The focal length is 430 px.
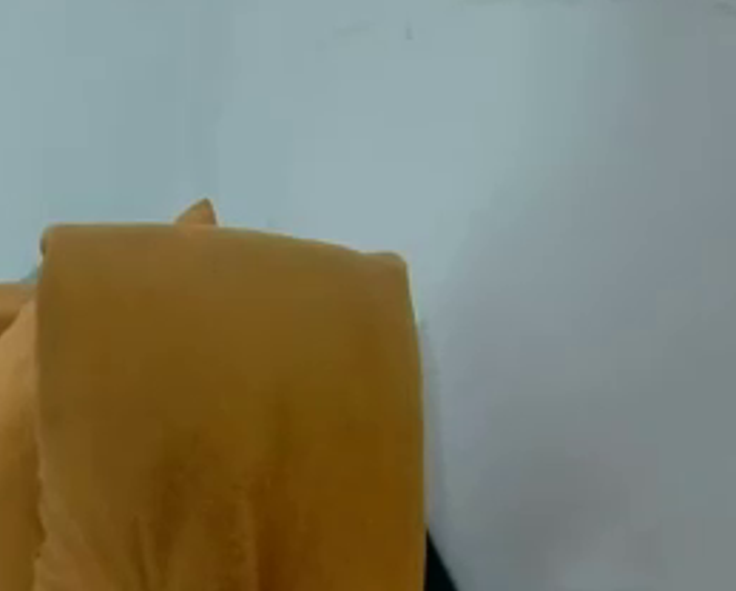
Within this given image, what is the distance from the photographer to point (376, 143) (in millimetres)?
364

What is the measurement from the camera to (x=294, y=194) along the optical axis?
535 millimetres

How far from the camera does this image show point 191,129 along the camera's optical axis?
1.08m

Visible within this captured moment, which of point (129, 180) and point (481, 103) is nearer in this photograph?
point (481, 103)

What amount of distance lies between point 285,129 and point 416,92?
0.30m

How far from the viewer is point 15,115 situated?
0.87 metres

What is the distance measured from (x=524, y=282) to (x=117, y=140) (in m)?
1.14

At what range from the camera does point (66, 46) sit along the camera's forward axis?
0.87 m

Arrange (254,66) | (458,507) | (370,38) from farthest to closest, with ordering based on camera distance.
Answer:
(254,66)
(370,38)
(458,507)

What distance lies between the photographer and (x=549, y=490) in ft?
0.63

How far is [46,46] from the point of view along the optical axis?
0.84 metres

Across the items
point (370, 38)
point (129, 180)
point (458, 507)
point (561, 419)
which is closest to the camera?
point (561, 419)

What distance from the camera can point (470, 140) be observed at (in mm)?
268

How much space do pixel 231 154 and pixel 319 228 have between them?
1.650ft

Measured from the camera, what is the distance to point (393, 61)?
340 mm

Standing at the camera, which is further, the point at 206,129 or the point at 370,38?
the point at 206,129

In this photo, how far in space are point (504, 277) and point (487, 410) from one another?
7.0cm

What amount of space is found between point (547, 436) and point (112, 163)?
1.20m

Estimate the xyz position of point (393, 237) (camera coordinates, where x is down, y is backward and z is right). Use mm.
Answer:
(-43, -339, 19)

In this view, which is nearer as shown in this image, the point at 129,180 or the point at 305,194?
the point at 305,194

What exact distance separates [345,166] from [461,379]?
0.782 ft

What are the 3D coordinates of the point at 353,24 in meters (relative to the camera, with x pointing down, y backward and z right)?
(-0.253, -0.397, 0.001)

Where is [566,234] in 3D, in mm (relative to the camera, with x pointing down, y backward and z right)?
(-29, -205, 90)
